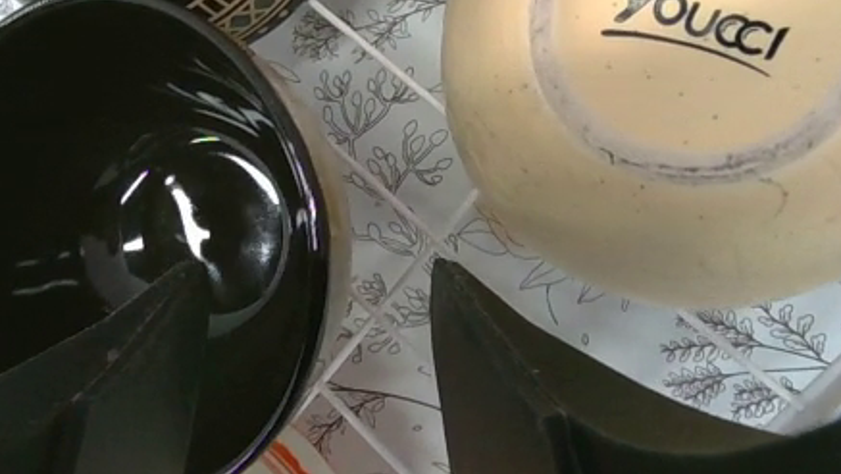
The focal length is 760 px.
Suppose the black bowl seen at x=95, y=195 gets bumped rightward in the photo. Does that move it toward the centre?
yes

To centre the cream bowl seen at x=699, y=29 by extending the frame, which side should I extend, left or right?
right

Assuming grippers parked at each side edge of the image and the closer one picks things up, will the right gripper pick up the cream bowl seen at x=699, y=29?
yes

